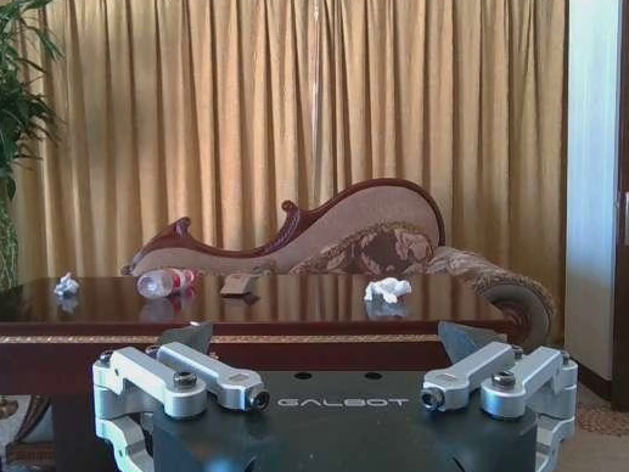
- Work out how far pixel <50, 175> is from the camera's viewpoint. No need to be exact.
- The camera is 303 centimeters from pixel <50, 175>.
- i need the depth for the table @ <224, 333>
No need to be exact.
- That's 92 centimeters.
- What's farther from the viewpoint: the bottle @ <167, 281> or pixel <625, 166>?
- That would be pixel <625, 166>.
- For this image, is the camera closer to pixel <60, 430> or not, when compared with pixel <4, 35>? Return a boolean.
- true
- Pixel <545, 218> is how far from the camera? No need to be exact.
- 309 centimeters, roughly.
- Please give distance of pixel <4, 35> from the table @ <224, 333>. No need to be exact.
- Somewhere around 237 centimeters.
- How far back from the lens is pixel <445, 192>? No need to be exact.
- Roughly 305 centimeters.
